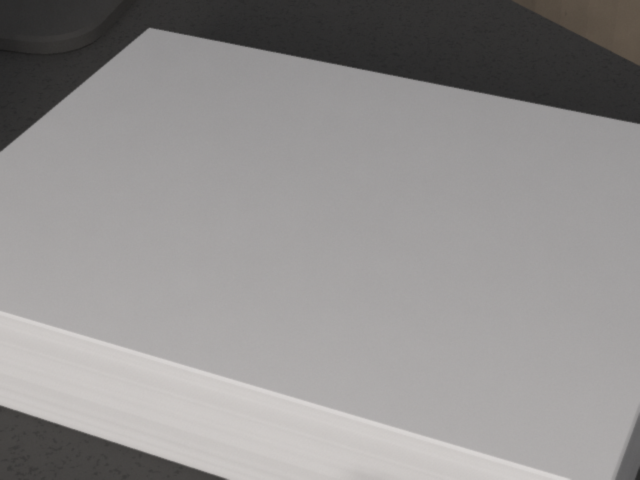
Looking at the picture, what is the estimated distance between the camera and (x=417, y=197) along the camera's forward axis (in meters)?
0.44

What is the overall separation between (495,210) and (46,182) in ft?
0.50

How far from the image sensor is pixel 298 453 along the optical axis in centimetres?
37.3

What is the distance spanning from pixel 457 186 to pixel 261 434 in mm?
119

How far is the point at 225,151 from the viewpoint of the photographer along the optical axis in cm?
46.6

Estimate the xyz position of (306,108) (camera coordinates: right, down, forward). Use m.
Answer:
(-0.005, -0.049, 0.490)

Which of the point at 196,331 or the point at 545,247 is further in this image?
the point at 545,247

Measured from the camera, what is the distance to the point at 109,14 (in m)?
0.63

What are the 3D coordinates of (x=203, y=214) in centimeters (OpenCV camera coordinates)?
(-3.8, -0.8, 43.5)

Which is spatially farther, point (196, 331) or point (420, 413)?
point (196, 331)

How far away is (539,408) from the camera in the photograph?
357 millimetres

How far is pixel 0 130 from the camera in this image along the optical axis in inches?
22.10

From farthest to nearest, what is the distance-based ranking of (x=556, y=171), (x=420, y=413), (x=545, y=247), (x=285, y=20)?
(x=285, y=20), (x=556, y=171), (x=545, y=247), (x=420, y=413)

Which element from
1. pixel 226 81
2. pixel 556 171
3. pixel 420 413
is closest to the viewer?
pixel 420 413

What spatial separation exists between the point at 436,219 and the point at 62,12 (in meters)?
0.28

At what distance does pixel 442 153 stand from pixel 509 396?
12.5 cm

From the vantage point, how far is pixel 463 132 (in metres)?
0.47

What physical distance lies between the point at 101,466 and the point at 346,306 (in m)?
0.09

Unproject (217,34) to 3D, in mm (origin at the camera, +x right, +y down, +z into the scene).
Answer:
(-49, -98, 629)

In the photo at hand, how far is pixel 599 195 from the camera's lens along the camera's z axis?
43.9 centimetres

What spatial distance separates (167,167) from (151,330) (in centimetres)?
8.8

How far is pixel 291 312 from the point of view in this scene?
0.39 meters
